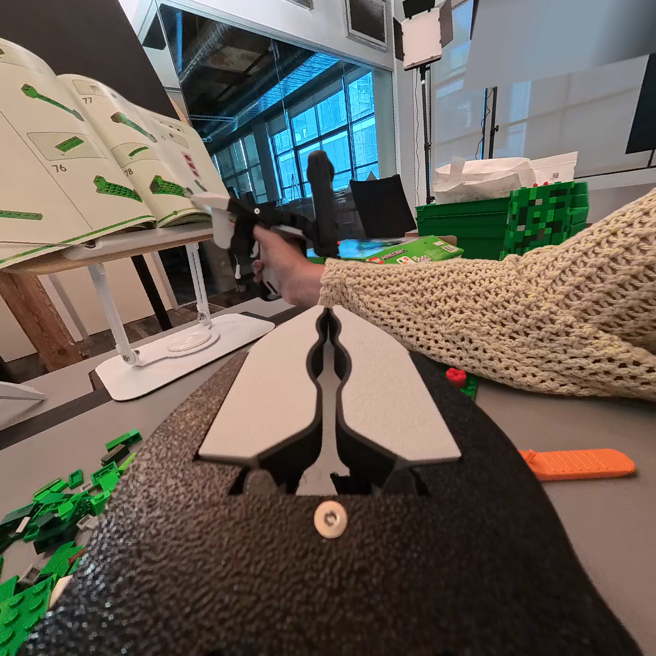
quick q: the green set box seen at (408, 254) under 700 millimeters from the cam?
yep
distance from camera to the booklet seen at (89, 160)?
about 268 millimeters
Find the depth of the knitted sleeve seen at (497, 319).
about 230 millimeters
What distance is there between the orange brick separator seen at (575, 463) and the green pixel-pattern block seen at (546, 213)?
about 366 millimeters
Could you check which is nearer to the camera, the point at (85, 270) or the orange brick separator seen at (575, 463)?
the orange brick separator seen at (575, 463)
